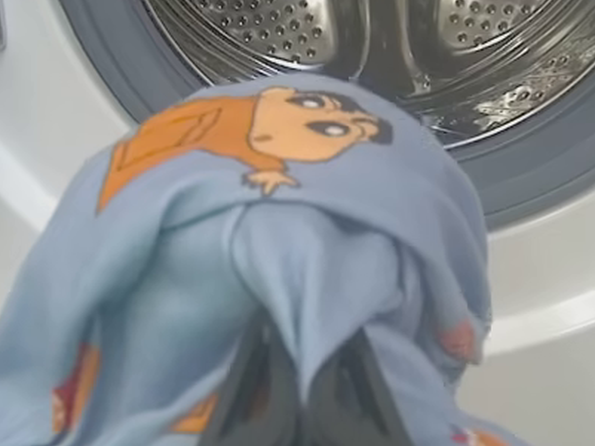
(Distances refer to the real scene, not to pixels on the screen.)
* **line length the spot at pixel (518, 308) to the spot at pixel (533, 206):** 7 cm.
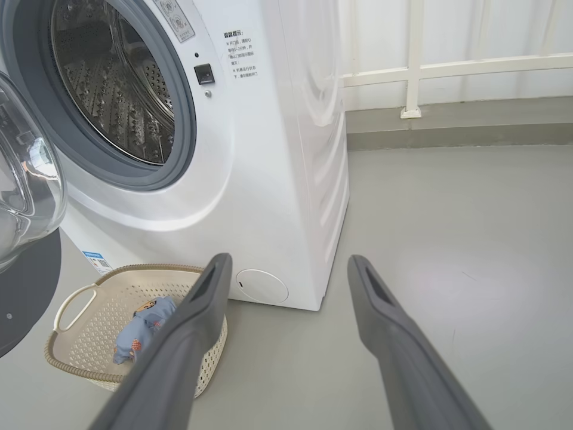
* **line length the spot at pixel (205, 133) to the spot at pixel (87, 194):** 33 cm.
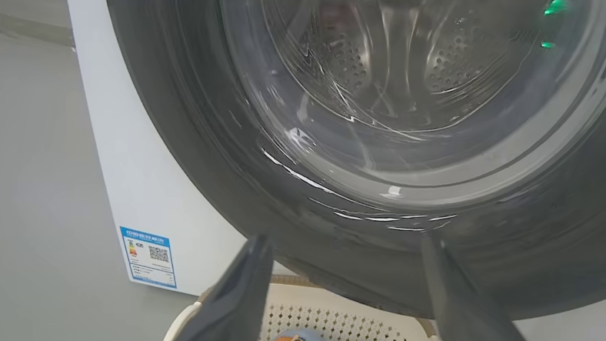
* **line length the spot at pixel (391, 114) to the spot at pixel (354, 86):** 5 cm.
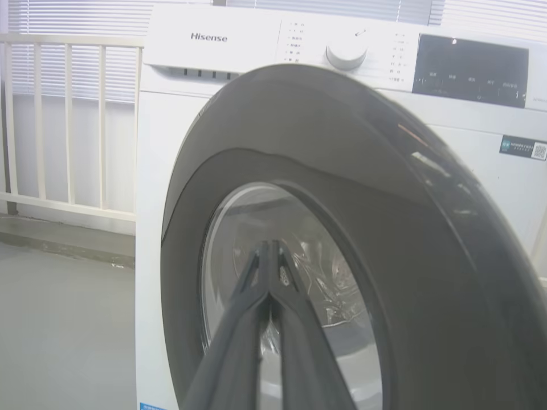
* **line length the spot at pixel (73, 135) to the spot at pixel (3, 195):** 51 cm.
